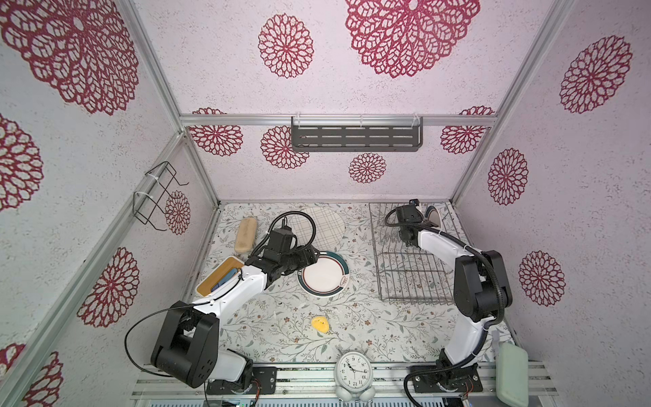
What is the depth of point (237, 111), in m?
0.928
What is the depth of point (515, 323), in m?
0.906
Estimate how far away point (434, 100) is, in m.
0.906
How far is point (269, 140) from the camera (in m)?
1.023
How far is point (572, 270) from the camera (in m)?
0.695
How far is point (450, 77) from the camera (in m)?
0.851
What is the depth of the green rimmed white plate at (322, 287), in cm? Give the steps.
Endpoints: (301, 287), (343, 287)
Physical size ≈ 15.5 cm
Apparent size = 343 - 301 = 42 px
Focal length ≈ 250 px
Depth = focal length × physical size / apparent size = 250 × 15.5 / 42 = 92.3 cm
